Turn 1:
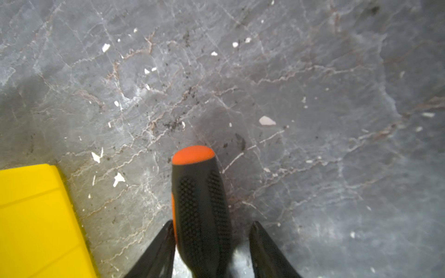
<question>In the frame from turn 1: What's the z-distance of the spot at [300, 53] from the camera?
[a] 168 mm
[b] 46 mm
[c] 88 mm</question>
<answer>c</answer>
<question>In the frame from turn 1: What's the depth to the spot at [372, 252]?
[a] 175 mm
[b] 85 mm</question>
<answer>b</answer>
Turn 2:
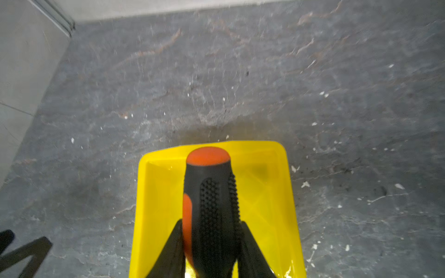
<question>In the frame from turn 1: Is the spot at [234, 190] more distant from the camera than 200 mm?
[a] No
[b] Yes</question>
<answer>a</answer>
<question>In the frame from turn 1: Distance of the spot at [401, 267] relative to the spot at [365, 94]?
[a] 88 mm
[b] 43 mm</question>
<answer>a</answer>
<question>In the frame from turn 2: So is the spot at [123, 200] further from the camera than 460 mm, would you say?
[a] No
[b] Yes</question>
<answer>a</answer>
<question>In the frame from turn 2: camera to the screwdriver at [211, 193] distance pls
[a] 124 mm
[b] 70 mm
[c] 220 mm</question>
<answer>b</answer>
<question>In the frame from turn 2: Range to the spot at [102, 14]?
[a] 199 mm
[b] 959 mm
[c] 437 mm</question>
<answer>c</answer>
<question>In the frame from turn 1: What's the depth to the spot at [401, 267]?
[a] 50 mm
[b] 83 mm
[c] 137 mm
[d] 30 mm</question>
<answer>b</answer>
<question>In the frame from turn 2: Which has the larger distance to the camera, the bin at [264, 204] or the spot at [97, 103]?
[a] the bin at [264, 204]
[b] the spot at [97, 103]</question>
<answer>b</answer>
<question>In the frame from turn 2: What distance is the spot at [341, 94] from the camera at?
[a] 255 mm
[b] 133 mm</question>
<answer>a</answer>
